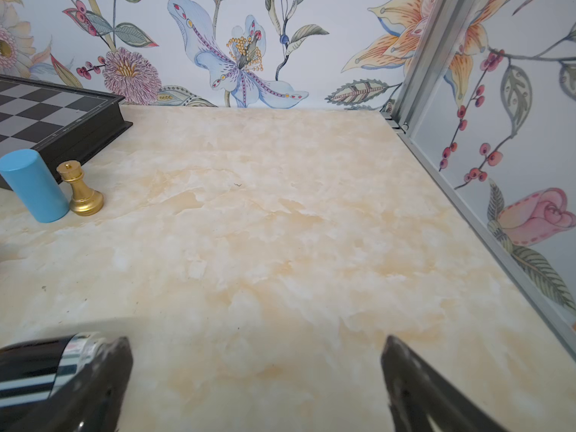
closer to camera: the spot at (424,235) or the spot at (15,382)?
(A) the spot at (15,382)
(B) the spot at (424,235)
A

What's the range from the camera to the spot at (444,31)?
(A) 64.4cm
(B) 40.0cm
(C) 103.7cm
B

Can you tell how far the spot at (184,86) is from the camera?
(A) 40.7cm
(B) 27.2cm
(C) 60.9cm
A

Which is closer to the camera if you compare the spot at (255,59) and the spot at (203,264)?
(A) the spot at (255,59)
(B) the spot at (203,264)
B

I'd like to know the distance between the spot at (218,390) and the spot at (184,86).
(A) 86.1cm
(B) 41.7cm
B

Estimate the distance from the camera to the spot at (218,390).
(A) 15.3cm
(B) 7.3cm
A

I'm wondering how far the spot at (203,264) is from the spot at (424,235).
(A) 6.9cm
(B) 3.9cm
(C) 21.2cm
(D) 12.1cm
C

